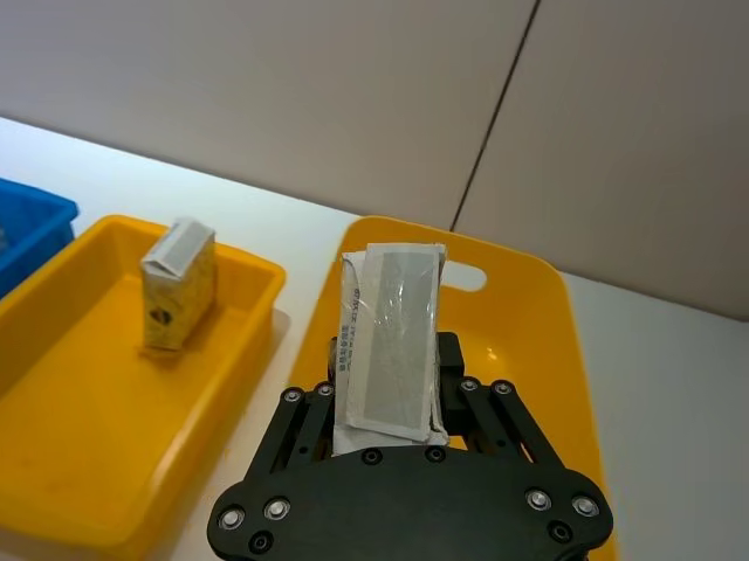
**Question:** What is the distance between the camera and the pale flat tube?
**Answer:** 14.7 cm.

**Question:** I'd like the distance from the camera to the beige-white carton.
**Answer:** 34.7 cm.

**Question:** The beige-white carton length?
**Answer:** 11.5 cm.

